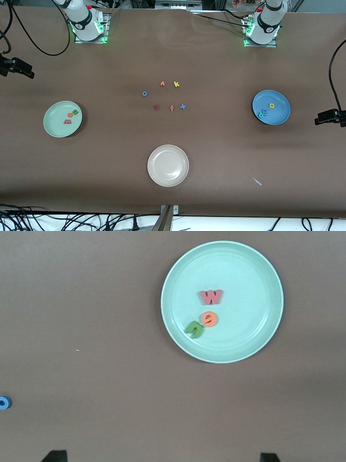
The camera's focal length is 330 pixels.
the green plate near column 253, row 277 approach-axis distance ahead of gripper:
38.8 cm
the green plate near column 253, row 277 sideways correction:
12.2 cm to the right
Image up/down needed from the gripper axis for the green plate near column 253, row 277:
up
